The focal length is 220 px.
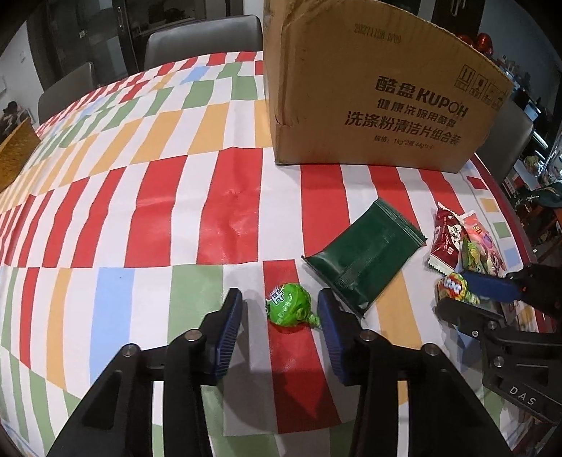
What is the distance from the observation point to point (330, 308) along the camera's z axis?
0.10 meters

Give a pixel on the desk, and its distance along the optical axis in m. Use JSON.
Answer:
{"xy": [102, 208], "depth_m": 0.159}

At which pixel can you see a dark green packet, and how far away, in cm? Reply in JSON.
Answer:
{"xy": [366, 259], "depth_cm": 13.3}

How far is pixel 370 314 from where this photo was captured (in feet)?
0.41

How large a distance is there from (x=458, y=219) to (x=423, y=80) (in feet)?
0.39

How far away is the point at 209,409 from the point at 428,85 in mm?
256

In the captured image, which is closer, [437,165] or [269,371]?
[269,371]

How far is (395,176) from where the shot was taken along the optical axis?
0.622 feet

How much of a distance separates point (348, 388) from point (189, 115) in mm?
310

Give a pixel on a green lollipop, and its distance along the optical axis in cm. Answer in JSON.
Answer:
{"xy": [289, 309], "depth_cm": 10.4}

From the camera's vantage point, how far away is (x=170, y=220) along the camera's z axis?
15.4 centimetres

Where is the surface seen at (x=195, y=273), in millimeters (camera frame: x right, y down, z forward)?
(-55, 29, 134)

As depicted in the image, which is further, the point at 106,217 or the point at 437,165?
the point at 437,165

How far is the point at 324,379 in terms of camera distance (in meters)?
0.10

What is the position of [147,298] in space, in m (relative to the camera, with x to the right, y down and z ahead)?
(-0.088, 0.045, 0.122)

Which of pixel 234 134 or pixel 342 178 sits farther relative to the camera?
pixel 234 134

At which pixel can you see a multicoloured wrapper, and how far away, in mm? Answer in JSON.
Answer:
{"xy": [454, 288], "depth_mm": 112}

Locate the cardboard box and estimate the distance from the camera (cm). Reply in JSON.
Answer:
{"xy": [377, 96], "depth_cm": 12.7}

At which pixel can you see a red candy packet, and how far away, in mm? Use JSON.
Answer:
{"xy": [447, 241], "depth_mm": 134}

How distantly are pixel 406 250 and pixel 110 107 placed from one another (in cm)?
50.5

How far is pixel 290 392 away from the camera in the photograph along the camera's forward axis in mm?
99

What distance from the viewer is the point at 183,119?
23.2cm

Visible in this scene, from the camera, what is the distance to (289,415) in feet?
0.30
